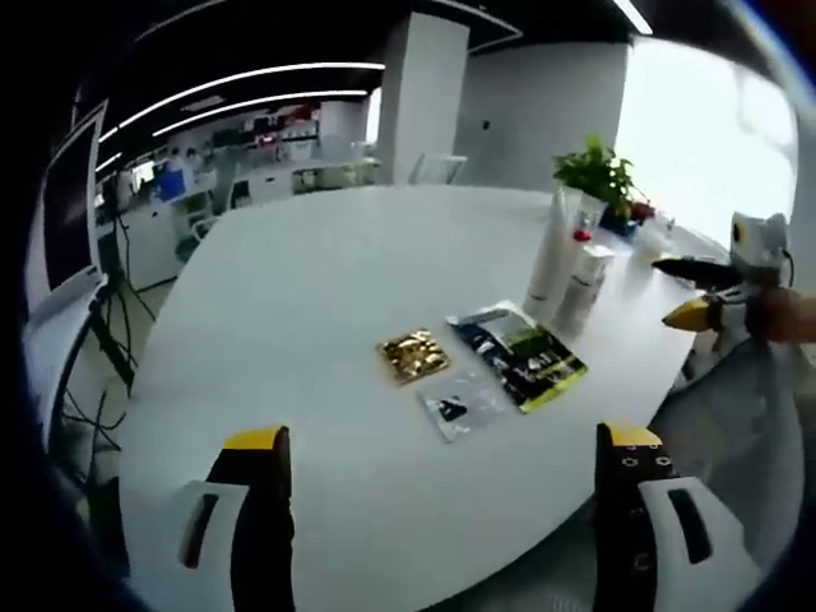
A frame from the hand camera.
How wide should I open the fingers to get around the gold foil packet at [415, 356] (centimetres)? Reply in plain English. The true width of the gold foil packet at [415, 356] is 6.2 centimetres.
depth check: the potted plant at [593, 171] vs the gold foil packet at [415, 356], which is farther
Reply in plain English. Checking the potted plant at [593, 171] against the gold foil packet at [415, 356], the farther from the camera turns out to be the potted plant.
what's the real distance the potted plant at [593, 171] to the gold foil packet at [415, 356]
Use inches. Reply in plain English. The real-world distance between the potted plant at [593, 171] and the gold foil packet at [415, 356] is approximately 41.2 inches.
